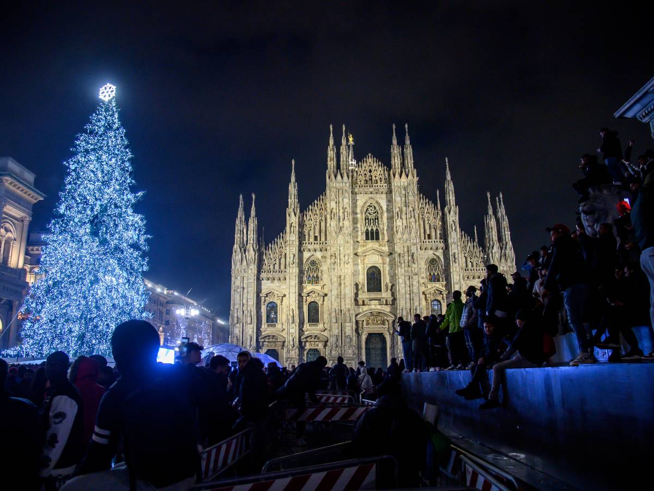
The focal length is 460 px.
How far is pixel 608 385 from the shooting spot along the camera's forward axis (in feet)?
13.5

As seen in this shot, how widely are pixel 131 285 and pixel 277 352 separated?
16.4 m

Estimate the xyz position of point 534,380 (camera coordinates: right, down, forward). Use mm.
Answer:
(2517, 1633, 5578)

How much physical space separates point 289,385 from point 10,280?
3131cm

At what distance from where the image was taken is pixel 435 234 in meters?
37.3

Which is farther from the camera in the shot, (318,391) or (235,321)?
(235,321)

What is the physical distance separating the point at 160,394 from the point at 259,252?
35.5 meters

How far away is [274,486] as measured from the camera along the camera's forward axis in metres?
3.08

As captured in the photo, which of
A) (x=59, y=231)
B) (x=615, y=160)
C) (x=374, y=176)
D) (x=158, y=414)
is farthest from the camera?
(x=374, y=176)

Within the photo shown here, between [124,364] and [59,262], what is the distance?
20570 mm

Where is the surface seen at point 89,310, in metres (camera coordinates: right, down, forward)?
(-10.47, 2.87, 20.33)

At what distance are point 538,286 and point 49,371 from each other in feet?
25.1

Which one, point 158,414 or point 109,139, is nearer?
point 158,414

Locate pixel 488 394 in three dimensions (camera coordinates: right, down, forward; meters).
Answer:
(2.49, 2.30, 7.12)

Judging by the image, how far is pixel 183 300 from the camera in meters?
72.0

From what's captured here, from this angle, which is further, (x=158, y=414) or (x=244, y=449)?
(x=244, y=449)

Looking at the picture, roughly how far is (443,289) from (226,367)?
97.2ft

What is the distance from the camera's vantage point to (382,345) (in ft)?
118

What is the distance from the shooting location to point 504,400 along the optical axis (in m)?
6.45

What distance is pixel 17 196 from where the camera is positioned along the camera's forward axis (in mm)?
33438

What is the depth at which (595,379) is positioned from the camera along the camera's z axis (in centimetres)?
432

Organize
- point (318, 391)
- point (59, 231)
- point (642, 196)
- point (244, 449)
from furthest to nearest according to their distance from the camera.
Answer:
point (59, 231) > point (318, 391) > point (244, 449) > point (642, 196)

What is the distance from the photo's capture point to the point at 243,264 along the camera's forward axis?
36.7 meters
